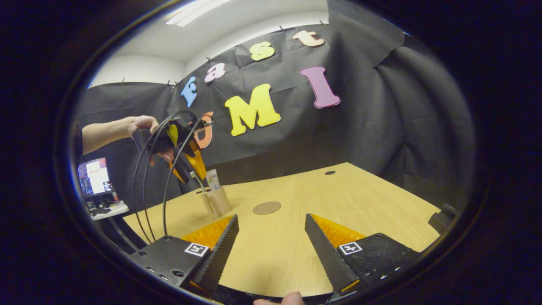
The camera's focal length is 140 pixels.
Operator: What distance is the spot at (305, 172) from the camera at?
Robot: Somewhere near 29.0 inches.
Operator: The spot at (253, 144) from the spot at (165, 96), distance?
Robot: Somewhere around 53.4 inches.
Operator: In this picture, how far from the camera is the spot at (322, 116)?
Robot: Depth: 25.8 inches.
